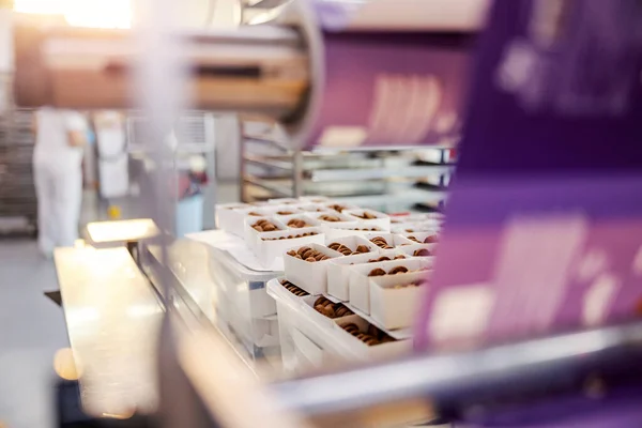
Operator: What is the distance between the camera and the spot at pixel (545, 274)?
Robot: Approx. 144.3 cm
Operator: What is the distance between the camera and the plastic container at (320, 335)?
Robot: Approx. 220.9 cm
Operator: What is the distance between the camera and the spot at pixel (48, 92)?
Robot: Approx. 130.9 cm
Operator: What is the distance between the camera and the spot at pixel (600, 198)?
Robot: Approx. 144.1 cm
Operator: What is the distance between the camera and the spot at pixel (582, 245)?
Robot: Approx. 145.2 cm
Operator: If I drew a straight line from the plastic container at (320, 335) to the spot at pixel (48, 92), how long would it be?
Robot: Approx. 105.8 cm
